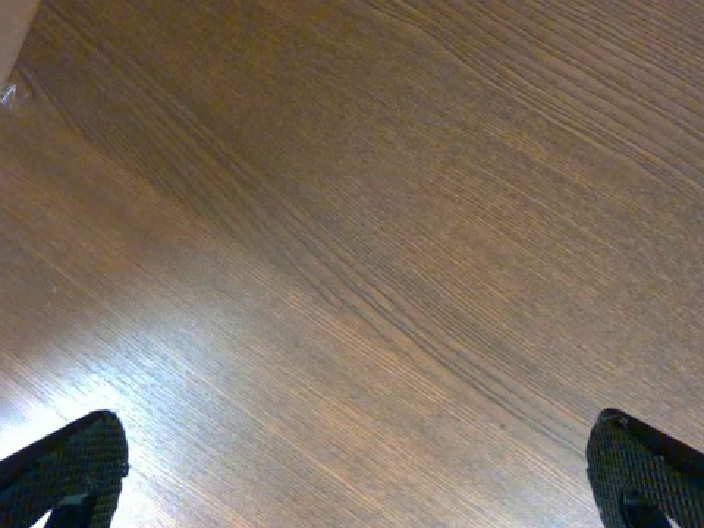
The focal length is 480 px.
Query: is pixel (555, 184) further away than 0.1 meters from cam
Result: yes
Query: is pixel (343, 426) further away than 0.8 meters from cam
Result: no
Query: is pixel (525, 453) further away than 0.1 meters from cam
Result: yes
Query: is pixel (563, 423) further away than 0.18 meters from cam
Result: yes
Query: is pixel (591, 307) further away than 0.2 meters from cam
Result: yes
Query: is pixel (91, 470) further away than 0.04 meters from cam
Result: yes
